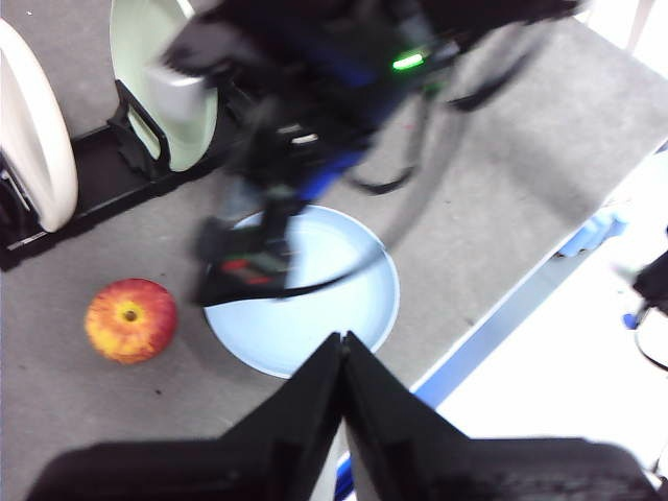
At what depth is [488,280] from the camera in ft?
1.77

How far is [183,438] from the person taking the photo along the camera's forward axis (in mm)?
418

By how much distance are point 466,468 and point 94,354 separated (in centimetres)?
46.8

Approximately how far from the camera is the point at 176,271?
0.50 metres

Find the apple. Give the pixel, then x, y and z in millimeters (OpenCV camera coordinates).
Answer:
[130, 320], at (-179, 59, 403)

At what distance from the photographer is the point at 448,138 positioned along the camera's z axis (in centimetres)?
64.4

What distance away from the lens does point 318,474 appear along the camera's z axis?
0.09 meters

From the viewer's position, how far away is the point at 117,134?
1.815 feet

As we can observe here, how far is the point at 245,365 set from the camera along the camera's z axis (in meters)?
0.46

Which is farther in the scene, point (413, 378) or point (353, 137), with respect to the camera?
point (413, 378)

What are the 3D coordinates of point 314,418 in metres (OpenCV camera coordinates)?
(-0.005, 0.030, 0.085)

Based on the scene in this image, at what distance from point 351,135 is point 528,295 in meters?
0.37

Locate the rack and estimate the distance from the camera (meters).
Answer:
[105,176], 0.541 meters

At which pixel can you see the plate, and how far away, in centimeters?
[344,283], 50.8 centimeters

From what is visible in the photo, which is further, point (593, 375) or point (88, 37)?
point (88, 37)

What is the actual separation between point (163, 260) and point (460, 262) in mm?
328

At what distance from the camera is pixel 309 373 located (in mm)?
102

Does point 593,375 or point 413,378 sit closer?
point 413,378

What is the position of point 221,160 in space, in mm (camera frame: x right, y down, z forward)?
(-144, -109, 569)

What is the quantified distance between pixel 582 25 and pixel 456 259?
1.850 feet
